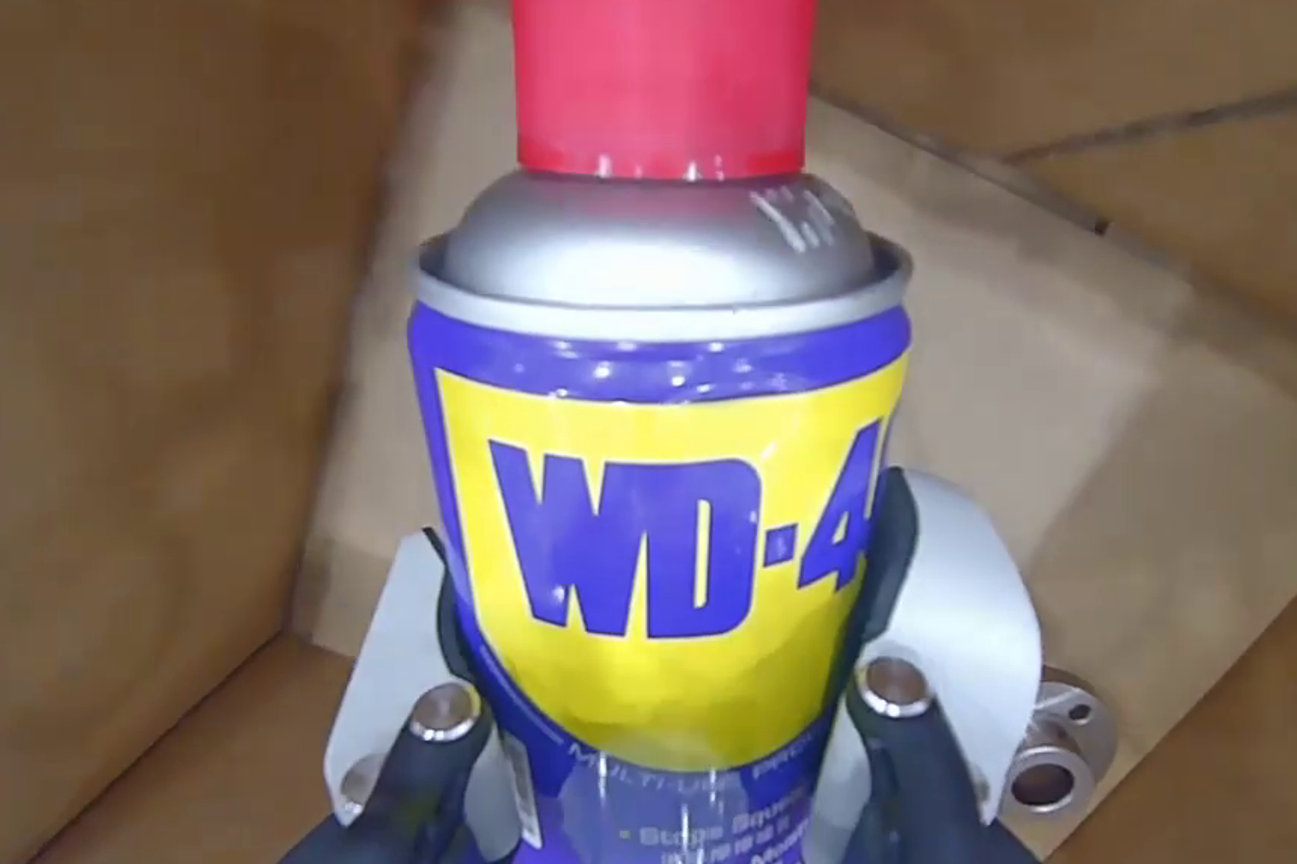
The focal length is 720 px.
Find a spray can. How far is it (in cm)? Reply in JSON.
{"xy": [658, 341], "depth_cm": 6.9}
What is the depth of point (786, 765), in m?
0.102
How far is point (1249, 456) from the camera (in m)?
0.190
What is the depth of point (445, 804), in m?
0.079
